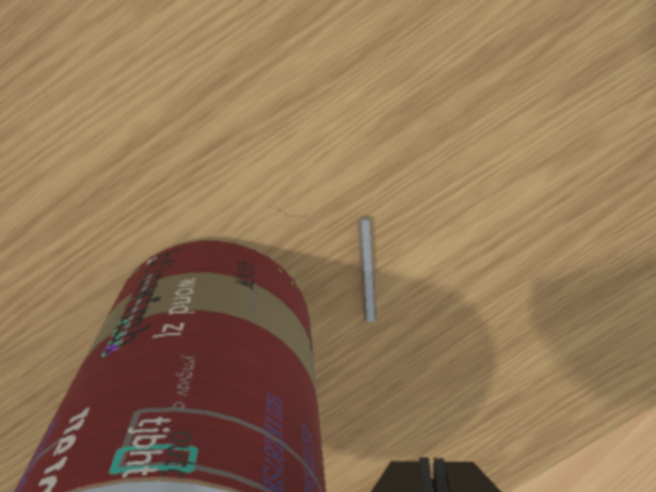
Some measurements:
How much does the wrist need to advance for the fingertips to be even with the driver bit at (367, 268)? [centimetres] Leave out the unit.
11.0
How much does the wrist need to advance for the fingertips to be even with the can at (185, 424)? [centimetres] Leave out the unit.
0.6
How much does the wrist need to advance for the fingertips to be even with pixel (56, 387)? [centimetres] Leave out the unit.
10.1
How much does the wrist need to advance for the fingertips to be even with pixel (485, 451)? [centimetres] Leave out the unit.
12.5
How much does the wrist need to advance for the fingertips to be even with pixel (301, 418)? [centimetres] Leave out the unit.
2.9
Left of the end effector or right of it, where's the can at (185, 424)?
left
